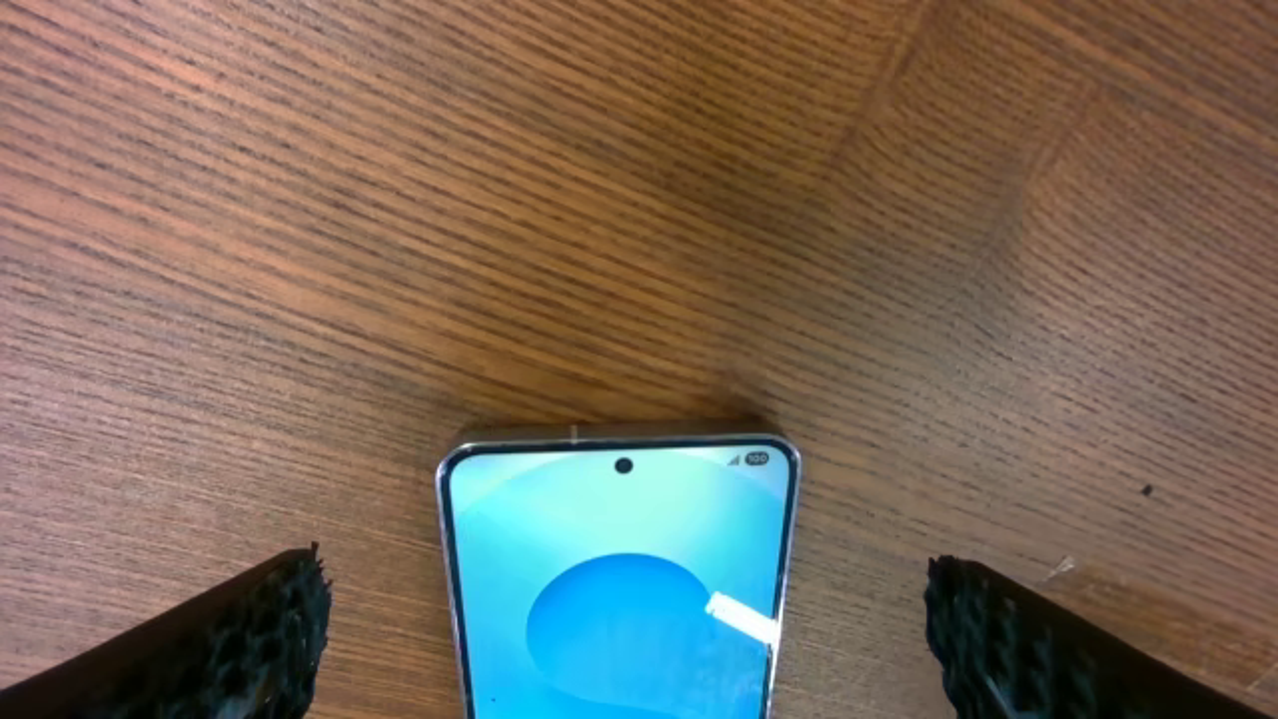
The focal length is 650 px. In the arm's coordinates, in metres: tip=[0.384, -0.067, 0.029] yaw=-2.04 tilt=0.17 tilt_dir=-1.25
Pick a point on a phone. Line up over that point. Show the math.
Phone: pixel (614, 526)
Going straight down, the gripper lands at: (615, 485)
Offset right in the picture ≈ -0.001 m
Offset up in the picture ≈ -0.009 m
Picture right, in the arm's axes = (cos(yaw), sin(yaw)) = (cos(-2.04), sin(-2.04)) = (-0.452, -0.892)
Picture up, in the arm's axes = (-sin(yaw), cos(yaw)) = (0.892, -0.452)
Move = offset right × picture right + offset up × picture up = -0.001 × (-0.452, -0.892) + (-0.009) × (0.892, -0.452) = (-0.008, 0.005) m
New position = tip + move = (0.384, -0.067) + (-0.008, 0.005) = (0.376, -0.062) m
Length of the move = √((-0.008)² + 0.005²) = 0.009 m
Lined up before the move (within 0.02 m)? 0.009 < 0.02, so yes
